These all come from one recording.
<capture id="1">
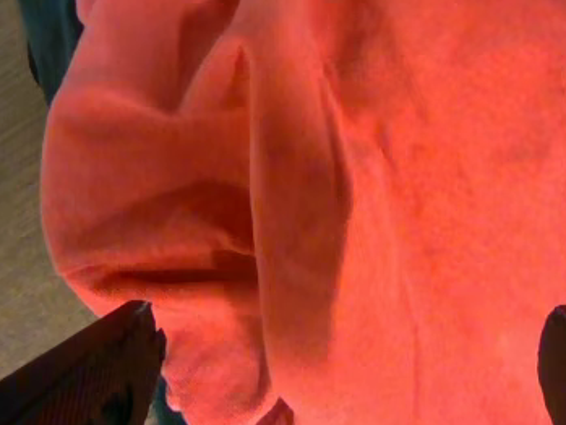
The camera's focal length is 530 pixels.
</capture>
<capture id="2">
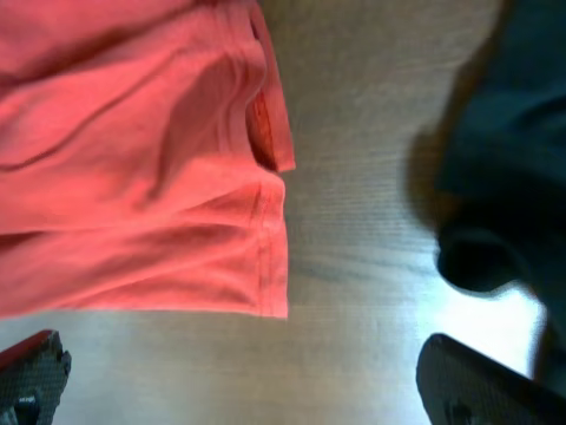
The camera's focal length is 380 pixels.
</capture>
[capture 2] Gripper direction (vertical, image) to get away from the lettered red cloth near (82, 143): down.
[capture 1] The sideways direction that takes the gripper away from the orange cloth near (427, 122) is left.
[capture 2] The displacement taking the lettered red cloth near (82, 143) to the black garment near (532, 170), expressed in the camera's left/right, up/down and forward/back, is 192 mm to the right, 16 mm down and 27 mm back.
